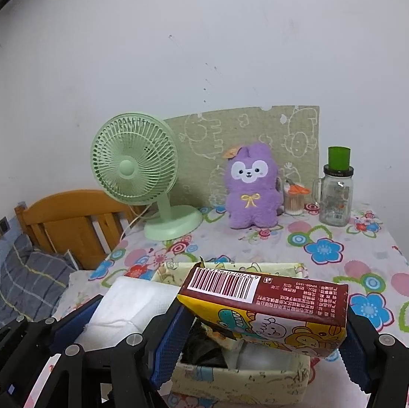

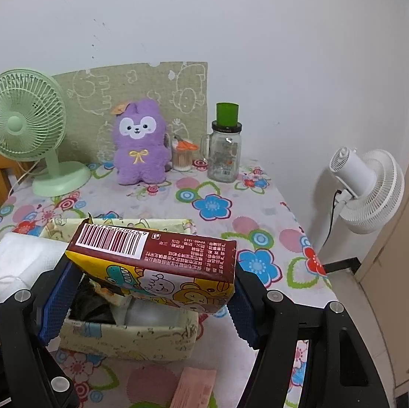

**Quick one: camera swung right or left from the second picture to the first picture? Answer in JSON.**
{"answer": "left"}

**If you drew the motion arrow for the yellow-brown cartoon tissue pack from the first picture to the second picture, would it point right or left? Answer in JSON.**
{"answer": "left"}

